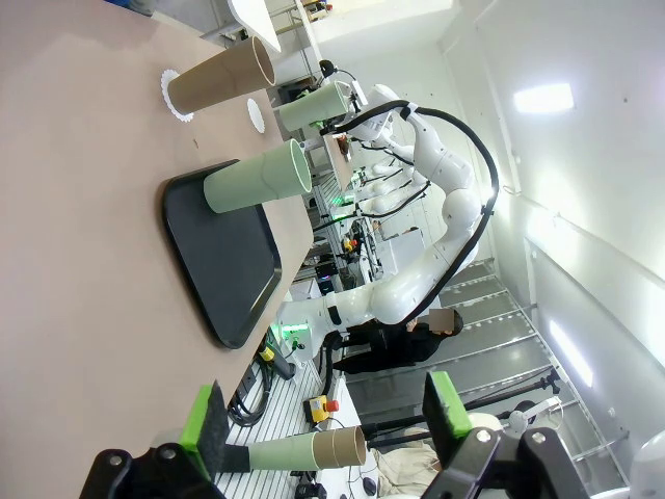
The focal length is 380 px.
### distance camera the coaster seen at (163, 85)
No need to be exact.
20 inches

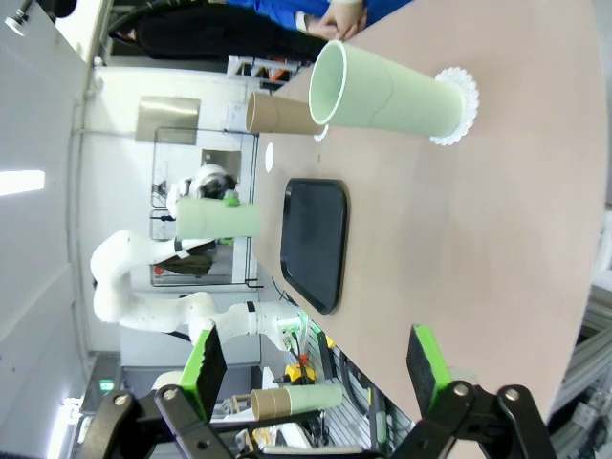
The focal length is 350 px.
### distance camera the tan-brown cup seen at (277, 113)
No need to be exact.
26 inches

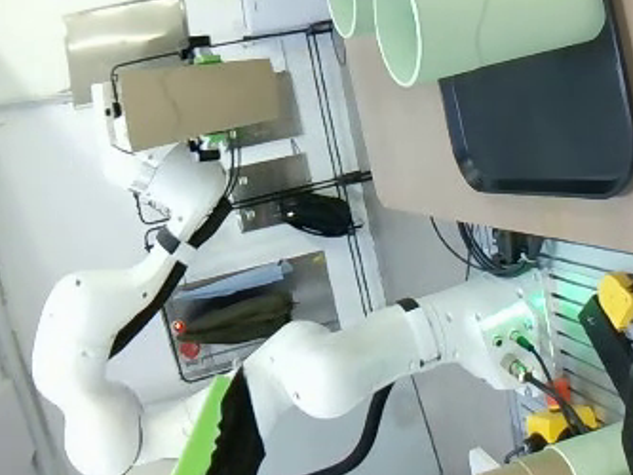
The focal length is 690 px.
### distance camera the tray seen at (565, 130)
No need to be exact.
22 inches

